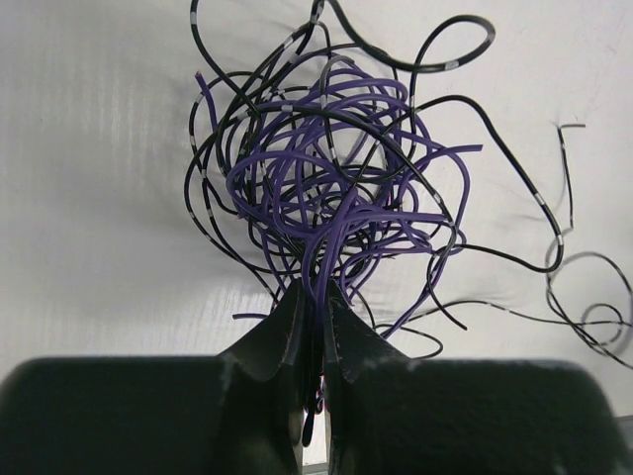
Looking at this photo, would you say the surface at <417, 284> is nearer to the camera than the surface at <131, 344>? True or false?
False
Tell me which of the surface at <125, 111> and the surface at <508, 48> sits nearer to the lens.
surface at <125, 111>
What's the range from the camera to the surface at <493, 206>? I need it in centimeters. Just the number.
22.6
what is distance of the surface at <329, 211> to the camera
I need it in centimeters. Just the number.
16.3
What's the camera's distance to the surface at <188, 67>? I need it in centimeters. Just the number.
14.6
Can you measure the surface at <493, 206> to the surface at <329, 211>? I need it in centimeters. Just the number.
11.9
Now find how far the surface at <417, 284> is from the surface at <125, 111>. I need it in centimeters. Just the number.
16.7
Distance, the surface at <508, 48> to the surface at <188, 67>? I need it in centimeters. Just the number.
16.7
